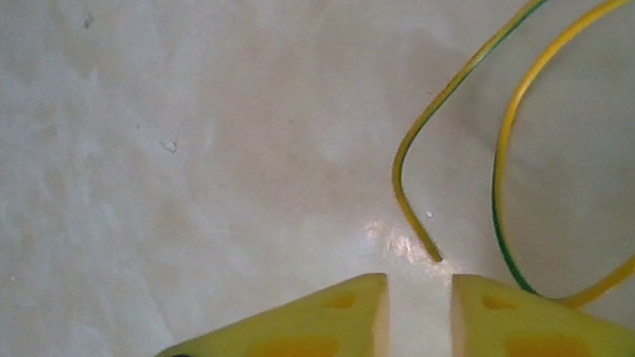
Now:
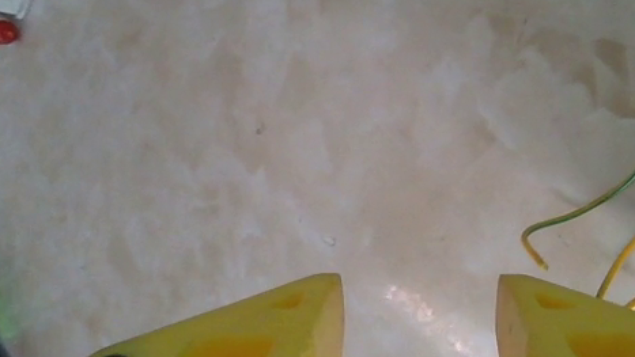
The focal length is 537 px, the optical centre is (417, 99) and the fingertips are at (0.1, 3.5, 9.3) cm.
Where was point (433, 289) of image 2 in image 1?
[286, 189]
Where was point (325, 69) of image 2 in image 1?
out of view
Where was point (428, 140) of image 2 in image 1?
out of view
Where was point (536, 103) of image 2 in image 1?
out of view
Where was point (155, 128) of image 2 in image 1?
out of view
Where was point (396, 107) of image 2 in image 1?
out of view
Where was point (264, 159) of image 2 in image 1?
[95, 58]
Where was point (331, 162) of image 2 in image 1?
[163, 47]
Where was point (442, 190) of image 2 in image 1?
[286, 57]
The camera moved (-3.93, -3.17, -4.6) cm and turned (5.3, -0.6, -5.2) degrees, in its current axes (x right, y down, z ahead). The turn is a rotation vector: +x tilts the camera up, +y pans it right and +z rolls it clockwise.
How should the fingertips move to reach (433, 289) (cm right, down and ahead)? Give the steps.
Same point in image 1: (286, 189)
Lens distortion: small
Corrected for the turn = (286, 189) rotated by (-5.3, 0.6, 5.2) degrees = (279, 228)
Shift in x = 279 - 433 = -154 px
Pixels from centre = 279 - 417 = -138 px
Depth = (focal length × move right - pixels from centre × move ahead) / shift = (537 × (-3.93) - (-138) × (-4.6)) / (-154) = (-2110.41 - 634.8) / (-154) = -2745.21 / (-154) = 17.8 cm
Right of the camera = (x - centre x) × depth / focal length = (433 - 417) × 17.8 / 537 = 0.5 cm
Down from the camera = (y - centre y) × depth / focal length = (289 - 99) × 17.8 / 537 = 6.3 cm
Offset = (right, down, depth) - fingertips = (0.5, 6.3, 17.8) - (0.1, 3.5, 9.3) = (0.4, 2.8, 8.5) cm
Between the fingers? no
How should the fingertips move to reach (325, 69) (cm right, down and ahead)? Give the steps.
Same point in image 1: out of view, so can't triangulate
Depth ≈ 21.2 cm
Right of the camera = (x - centre x) × depth / focal length = (325 - 417) × 21.2 / 537 = -3.6 cm
Down from the camera = (y - centre y) × depth / focal length = (69 - 99) × 21.2 / 537 = -1.2 cm
Offset = (right, down, depth) - fingertips = (-3.6, -1.2, 21.2) - (0.1, 3.5, 9.3) = (-3.7, -4.7, 11.9) cm
Between the fingers? no
